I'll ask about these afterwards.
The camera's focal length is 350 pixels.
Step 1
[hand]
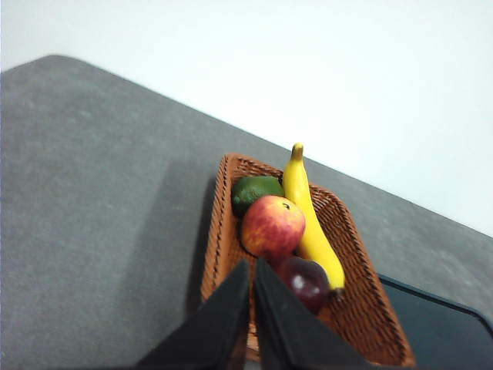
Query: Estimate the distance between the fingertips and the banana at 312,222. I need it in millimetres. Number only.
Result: 317
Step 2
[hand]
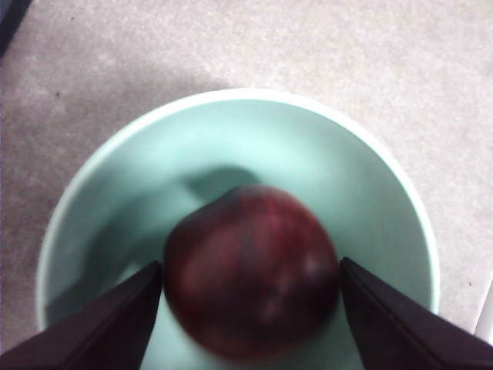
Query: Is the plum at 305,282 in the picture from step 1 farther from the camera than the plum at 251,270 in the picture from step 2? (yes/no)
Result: Yes.
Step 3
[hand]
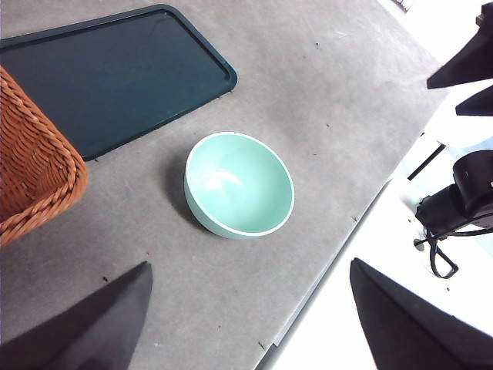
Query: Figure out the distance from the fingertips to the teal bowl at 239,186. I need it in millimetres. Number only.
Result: 297
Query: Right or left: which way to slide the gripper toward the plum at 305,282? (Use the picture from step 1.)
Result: right
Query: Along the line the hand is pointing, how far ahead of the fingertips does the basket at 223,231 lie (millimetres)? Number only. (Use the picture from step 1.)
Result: 188
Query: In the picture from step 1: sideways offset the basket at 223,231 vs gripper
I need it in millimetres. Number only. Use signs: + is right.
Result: -28
